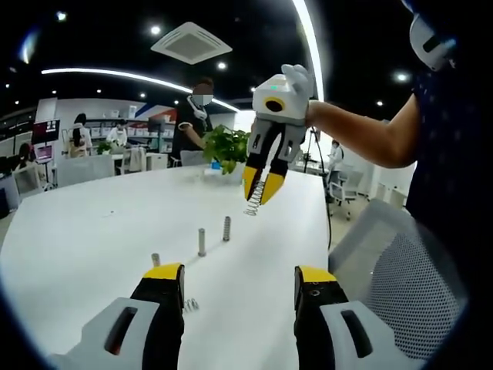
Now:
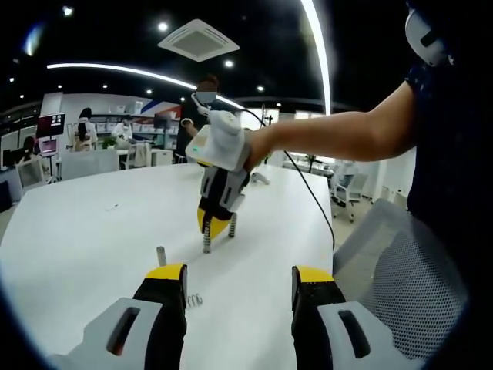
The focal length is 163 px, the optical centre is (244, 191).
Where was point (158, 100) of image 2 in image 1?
[152, 104]
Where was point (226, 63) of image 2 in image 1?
[219, 65]
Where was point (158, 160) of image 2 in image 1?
[153, 164]
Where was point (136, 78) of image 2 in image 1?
[130, 82]
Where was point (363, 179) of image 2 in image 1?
[359, 177]
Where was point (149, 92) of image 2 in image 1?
[142, 95]
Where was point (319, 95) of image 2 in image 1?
[313, 95]
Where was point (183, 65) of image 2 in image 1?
[177, 68]
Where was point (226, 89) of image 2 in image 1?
[219, 91]
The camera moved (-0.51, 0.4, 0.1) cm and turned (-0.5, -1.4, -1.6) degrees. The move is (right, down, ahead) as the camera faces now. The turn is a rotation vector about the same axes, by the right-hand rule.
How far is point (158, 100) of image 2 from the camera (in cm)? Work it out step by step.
Match in image 1: (152, 104)
Lens distortion: too large to triangulate
Estimated depth ≈ 427.9 cm
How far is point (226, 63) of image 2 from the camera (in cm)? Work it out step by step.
Match in image 1: (219, 65)
Lens distortion: too large to triangulate
Estimated depth ≈ 286.0 cm
